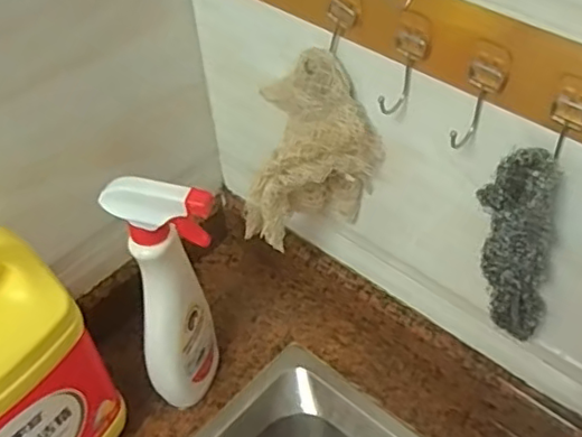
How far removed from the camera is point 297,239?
2.393 feet

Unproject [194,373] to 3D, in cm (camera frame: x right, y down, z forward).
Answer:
(-9.3, 14.9, 63.5)

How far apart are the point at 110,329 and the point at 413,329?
0.318m

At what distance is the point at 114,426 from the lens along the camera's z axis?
60.7cm

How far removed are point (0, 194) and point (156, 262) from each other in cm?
15.2

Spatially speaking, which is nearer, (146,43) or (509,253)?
(509,253)

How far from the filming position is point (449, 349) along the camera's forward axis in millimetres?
632

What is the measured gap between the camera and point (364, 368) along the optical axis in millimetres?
689

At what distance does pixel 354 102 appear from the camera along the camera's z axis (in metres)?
0.525

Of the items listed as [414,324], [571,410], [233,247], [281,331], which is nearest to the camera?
[571,410]

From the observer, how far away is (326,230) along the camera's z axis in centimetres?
70.6

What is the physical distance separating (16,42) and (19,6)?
2.8 cm

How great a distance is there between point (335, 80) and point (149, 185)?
0.164 m

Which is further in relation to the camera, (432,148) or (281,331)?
(281,331)

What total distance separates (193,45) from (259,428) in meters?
0.388

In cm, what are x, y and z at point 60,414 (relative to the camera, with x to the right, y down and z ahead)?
(-18.3, 15.6, 53.3)

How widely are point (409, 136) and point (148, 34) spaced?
261mm

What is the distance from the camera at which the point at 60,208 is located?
630 millimetres

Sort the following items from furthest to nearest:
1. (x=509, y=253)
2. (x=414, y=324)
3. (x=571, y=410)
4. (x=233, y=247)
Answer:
(x=233, y=247)
(x=414, y=324)
(x=571, y=410)
(x=509, y=253)

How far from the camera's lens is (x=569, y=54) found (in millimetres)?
388

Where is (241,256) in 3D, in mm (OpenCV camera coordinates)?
(-60, 45, 798)

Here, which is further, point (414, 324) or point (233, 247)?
point (233, 247)

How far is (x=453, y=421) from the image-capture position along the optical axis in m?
0.644
